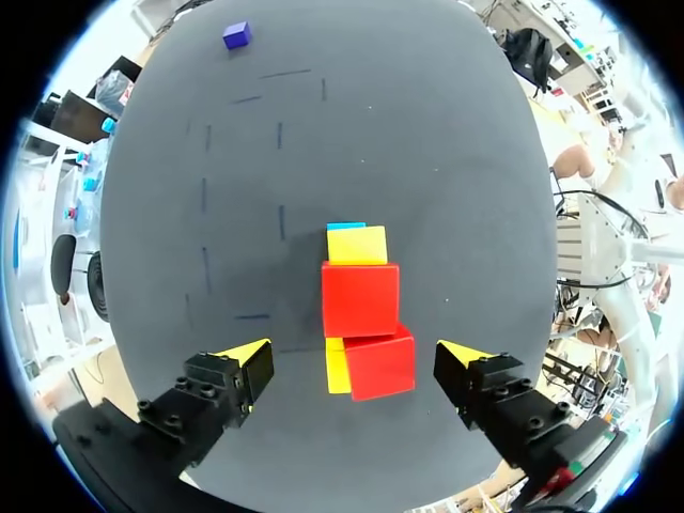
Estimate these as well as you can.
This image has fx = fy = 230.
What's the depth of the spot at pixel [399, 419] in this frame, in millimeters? 223 millimeters
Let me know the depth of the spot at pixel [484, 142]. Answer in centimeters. 21.6 centimeters
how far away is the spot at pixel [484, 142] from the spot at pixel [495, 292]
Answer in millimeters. 184 millimeters
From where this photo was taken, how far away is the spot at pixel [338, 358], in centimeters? 11.8 centimeters
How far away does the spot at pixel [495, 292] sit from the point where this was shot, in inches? 8.9 inches
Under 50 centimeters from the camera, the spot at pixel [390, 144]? yes
